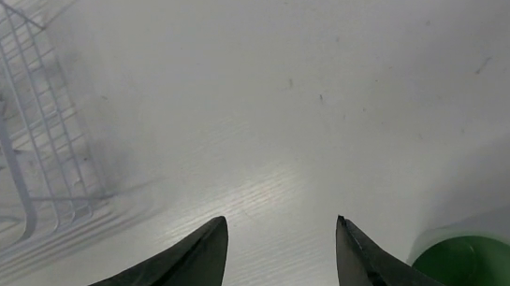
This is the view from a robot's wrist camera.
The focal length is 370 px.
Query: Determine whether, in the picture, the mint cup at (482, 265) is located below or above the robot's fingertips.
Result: below
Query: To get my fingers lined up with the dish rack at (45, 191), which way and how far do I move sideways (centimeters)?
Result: left: 31 cm
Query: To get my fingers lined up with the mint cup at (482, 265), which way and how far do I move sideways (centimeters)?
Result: right: 17 cm
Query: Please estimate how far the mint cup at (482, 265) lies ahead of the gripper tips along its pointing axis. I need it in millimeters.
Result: ~70 mm
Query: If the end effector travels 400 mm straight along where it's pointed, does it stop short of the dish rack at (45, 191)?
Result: no
